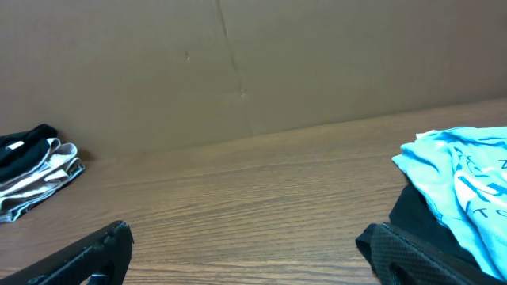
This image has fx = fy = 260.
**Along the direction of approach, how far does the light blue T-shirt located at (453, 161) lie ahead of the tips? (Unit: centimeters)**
22.0 centimeters.

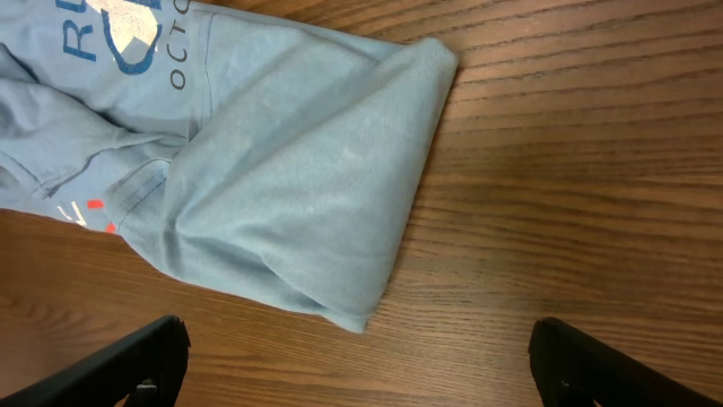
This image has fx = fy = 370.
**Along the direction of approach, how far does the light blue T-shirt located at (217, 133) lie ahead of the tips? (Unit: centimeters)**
16.9 centimeters.

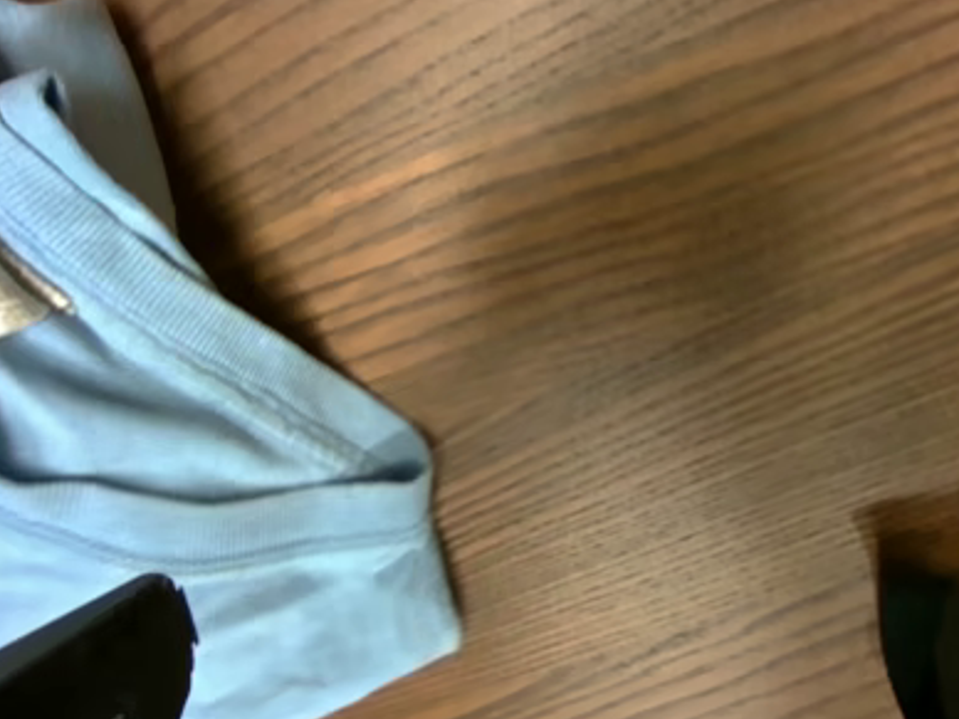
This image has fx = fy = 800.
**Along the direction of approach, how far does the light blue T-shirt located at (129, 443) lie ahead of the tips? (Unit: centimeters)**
10.5 centimeters.

